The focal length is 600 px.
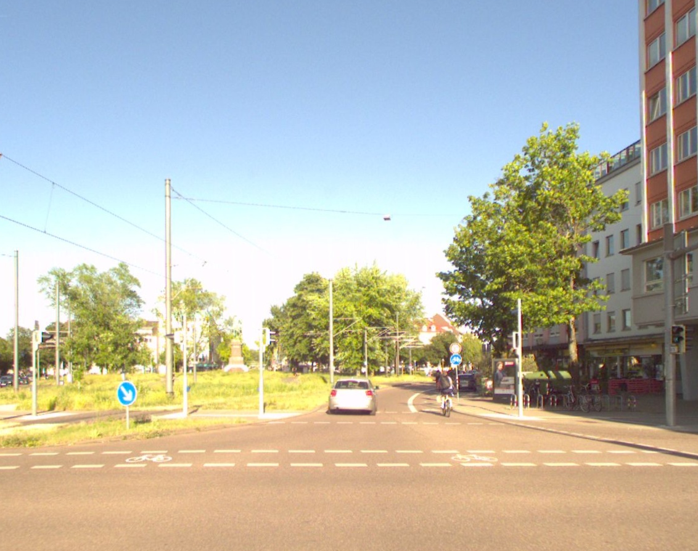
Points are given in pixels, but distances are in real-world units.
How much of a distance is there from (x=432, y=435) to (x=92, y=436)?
8133mm

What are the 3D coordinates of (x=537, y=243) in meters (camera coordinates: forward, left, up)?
(30.93, -9.11, 1.39)

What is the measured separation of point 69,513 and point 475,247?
37045 millimetres

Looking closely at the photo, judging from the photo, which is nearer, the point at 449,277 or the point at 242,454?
the point at 242,454

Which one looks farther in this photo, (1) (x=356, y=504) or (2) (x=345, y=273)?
(2) (x=345, y=273)

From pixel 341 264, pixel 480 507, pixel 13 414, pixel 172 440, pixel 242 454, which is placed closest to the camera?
pixel 480 507

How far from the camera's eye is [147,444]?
11.9 m

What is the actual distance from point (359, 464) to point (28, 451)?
6.61 m

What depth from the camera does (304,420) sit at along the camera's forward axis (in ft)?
62.1

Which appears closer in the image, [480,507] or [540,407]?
[480,507]

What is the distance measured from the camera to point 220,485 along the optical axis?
7397 millimetres

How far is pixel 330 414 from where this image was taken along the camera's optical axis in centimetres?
2155

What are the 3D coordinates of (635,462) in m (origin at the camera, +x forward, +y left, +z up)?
(10.18, -4.76, -3.13)

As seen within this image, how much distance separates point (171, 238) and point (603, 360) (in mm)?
29605

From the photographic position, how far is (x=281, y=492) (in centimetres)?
695

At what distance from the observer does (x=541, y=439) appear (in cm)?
1390

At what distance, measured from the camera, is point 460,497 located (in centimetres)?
686

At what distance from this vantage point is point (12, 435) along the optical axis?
1350 cm

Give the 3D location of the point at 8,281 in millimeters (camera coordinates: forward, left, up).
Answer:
(44678, 26609, -455)

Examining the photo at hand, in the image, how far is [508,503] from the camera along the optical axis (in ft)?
21.9

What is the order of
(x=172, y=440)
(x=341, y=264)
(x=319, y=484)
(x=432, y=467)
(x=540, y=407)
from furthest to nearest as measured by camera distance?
(x=341, y=264) > (x=540, y=407) > (x=172, y=440) > (x=432, y=467) > (x=319, y=484)

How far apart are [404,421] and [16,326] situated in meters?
38.0

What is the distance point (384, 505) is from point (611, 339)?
43.6m
